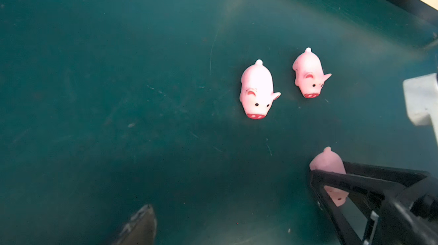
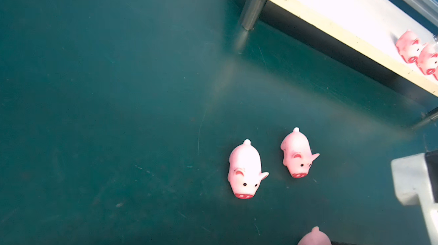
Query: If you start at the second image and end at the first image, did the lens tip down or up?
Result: Down
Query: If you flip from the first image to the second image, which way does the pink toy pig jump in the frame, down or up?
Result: Down
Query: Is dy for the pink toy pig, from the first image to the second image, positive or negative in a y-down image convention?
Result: Positive
